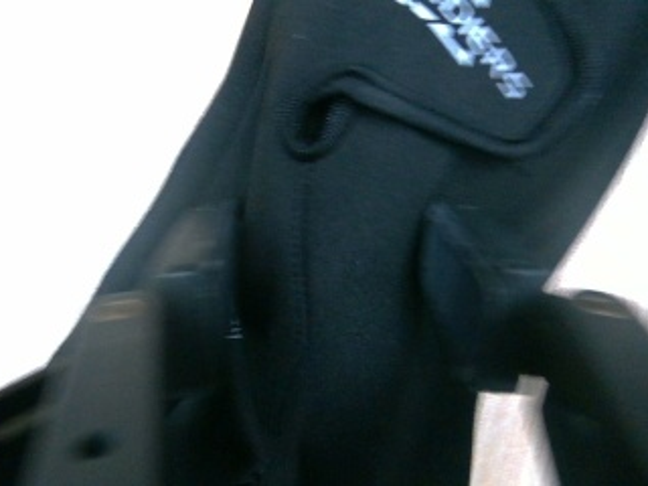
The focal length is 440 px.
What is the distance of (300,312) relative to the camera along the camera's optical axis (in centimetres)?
9.4

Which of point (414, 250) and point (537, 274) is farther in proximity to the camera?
point (414, 250)

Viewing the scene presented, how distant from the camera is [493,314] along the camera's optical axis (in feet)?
0.239

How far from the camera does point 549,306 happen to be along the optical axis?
0.234 ft

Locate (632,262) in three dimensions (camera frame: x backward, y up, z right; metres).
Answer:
(-0.117, -0.005, 0.080)

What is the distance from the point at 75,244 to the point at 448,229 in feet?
0.308

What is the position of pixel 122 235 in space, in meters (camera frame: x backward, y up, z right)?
(-0.112, 0.002, -0.052)

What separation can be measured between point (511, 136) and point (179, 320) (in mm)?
77

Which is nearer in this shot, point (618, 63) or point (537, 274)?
point (537, 274)

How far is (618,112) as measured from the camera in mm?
98

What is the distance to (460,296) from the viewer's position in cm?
8.1

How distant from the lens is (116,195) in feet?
0.373

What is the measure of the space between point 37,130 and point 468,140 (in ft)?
0.359

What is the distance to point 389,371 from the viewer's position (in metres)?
0.098

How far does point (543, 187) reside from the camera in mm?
99

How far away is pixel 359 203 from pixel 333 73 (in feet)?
0.090

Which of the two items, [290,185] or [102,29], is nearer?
[290,185]

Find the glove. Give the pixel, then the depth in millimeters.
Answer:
(359, 122), 94 millimeters
